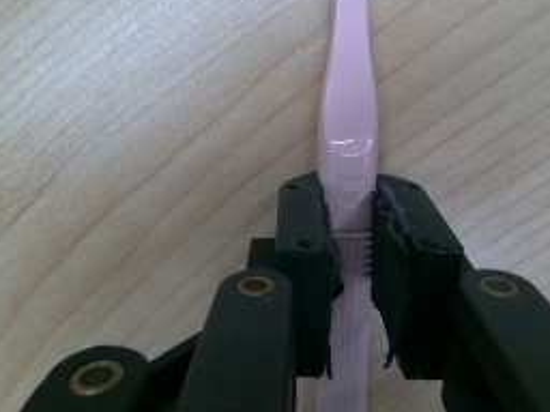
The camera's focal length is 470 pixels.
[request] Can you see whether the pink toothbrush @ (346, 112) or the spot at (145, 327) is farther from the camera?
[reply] The spot at (145, 327).
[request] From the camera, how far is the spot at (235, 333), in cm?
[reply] 6.3 cm.
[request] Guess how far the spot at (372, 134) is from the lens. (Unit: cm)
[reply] 8.7 cm.
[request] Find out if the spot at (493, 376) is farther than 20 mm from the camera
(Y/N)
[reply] Y.
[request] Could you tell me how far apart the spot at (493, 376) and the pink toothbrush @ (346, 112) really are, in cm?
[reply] 5.2 cm.
